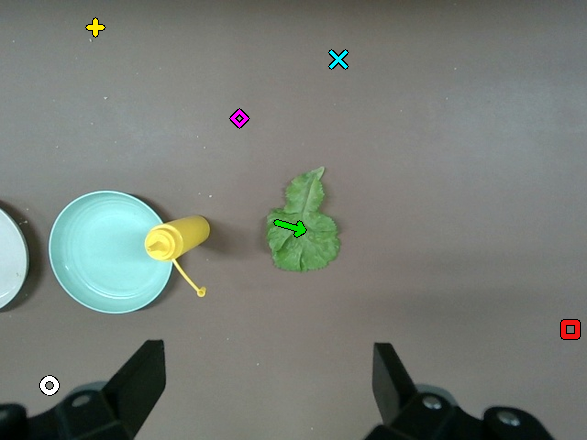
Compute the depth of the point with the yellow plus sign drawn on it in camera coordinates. The point with the yellow plus sign drawn on it is at a depth of 54.2 cm.
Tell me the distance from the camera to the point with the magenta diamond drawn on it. Relative to the camera, the point with the magenta diamond drawn on it sits at a depth of 55.4 cm.
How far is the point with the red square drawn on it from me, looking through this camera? The point with the red square drawn on it is at a depth of 58.4 cm.
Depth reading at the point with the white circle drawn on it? The camera is separated from the point with the white circle drawn on it by 61.5 cm.
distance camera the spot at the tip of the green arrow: In this image, the depth of the spot at the tip of the green arrow is roughly 56.3 cm.
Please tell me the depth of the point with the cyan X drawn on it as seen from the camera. From the lens, the point with the cyan X drawn on it is about 54.0 cm away.
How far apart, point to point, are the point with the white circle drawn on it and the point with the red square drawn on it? In the real scene, the point with the white circle drawn on it and the point with the red square drawn on it are separated by 89.6 cm, point to point.
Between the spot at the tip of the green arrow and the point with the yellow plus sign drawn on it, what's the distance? The direct distance between the spot at the tip of the green arrow and the point with the yellow plus sign drawn on it works out to 44.8 cm.
